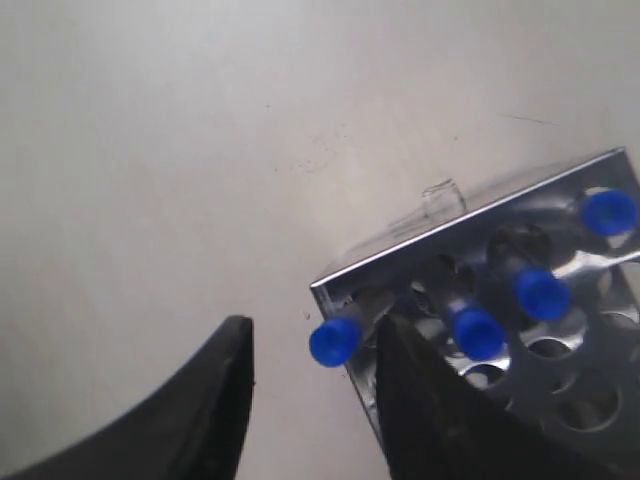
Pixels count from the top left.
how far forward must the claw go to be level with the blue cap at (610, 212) 16 mm
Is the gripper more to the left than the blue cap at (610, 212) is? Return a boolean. true
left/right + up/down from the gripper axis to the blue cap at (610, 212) 74 mm to the right; 30 mm up
